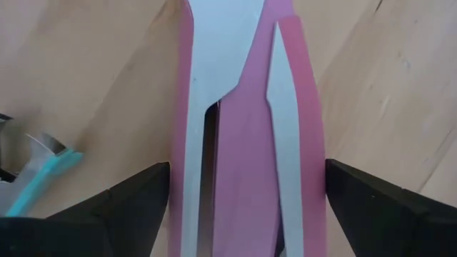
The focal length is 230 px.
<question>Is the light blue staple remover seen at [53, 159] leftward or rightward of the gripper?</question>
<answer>Left</answer>
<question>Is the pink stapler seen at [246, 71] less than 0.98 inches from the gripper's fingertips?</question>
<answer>No</answer>
